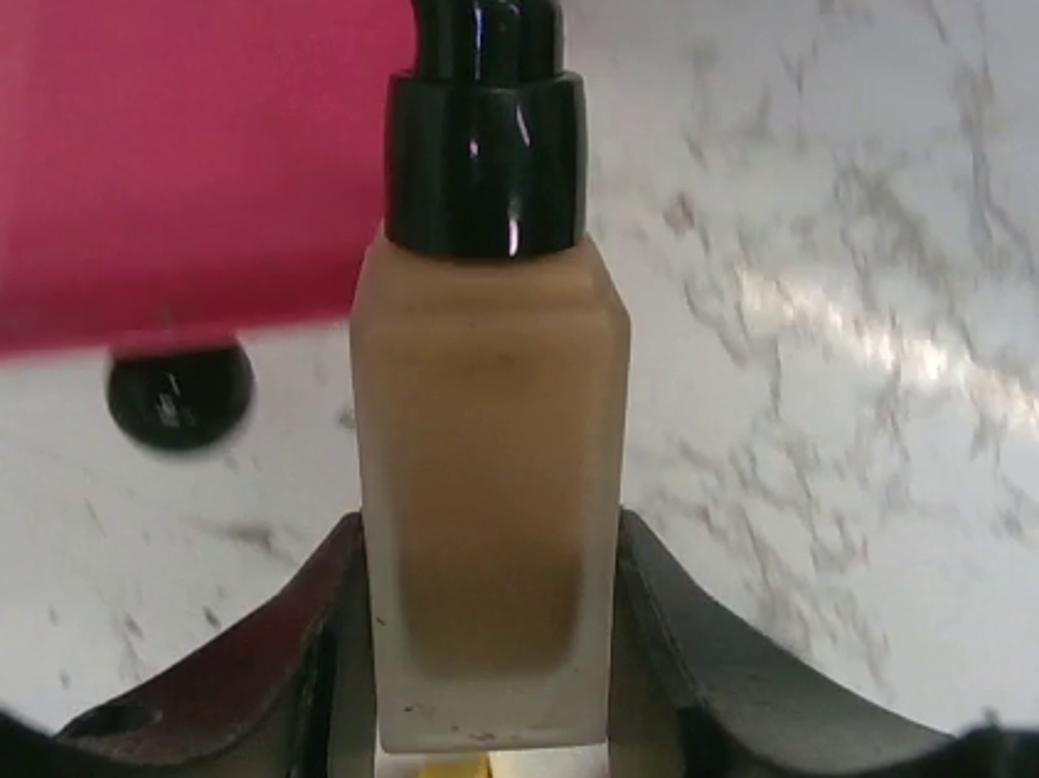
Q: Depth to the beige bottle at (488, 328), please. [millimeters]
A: 109
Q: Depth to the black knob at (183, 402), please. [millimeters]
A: 200
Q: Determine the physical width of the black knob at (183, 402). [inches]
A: 0.8
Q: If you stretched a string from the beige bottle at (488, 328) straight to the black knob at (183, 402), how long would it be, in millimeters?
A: 112
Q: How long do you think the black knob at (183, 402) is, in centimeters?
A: 2.9
